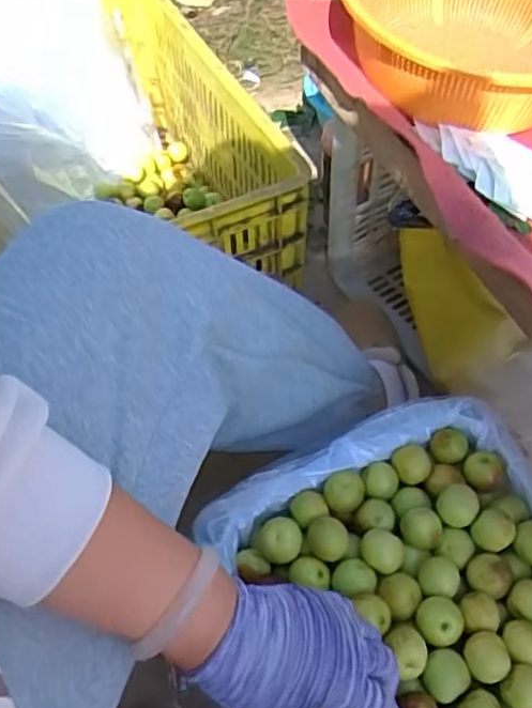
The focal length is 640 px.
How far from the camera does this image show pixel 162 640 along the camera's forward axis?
35.5 centimetres

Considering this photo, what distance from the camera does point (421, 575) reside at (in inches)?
19.63

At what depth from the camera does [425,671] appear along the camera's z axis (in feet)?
1.508

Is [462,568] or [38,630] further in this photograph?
[462,568]

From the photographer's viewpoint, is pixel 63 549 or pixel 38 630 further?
pixel 38 630

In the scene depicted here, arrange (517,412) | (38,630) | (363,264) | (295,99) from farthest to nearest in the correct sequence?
1. (295,99)
2. (363,264)
3. (517,412)
4. (38,630)

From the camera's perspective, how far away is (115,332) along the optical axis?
1.423 ft

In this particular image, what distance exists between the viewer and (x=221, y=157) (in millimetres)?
953

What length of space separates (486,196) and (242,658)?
1.319ft

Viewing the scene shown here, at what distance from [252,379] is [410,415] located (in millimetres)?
153

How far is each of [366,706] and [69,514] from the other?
21.2 centimetres

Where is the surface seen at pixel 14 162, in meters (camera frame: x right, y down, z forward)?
(-0.300, -0.230, 0.798)

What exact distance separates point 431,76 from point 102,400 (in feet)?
1.235

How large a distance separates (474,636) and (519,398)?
28.4 cm

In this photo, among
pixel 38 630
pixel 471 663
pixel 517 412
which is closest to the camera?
pixel 38 630

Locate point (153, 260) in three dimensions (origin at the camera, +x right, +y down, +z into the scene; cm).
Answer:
(-8.1, -6.8, 47.9)

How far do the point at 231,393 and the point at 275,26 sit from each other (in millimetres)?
1205

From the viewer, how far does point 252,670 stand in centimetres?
36.3

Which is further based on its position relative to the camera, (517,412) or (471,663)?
(517,412)

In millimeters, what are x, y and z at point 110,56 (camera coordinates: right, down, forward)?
(-243, -470, 1040)

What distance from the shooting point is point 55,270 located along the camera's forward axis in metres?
0.436

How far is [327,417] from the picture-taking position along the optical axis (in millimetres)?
623

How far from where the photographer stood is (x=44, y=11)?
947 millimetres
